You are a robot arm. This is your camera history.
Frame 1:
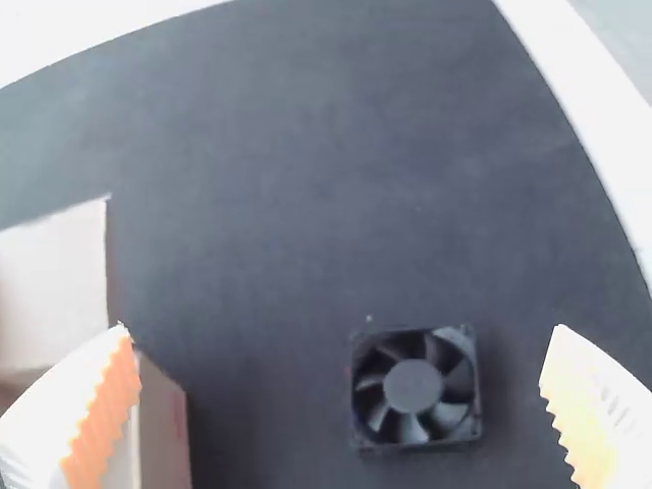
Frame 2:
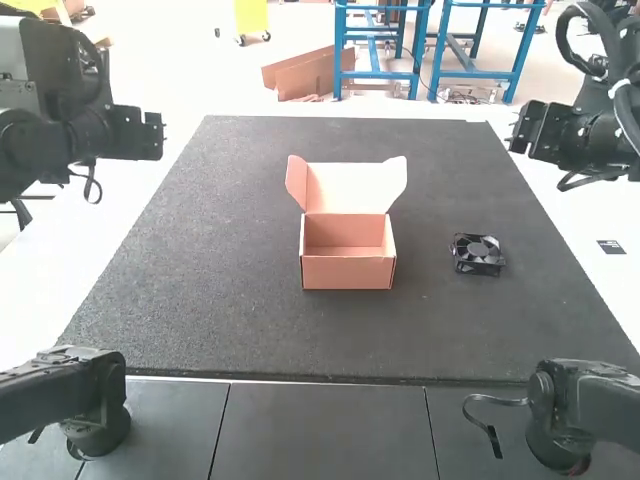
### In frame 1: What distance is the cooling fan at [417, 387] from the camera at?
38.9 centimeters

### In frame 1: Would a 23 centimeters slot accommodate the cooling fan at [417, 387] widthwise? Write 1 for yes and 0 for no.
1

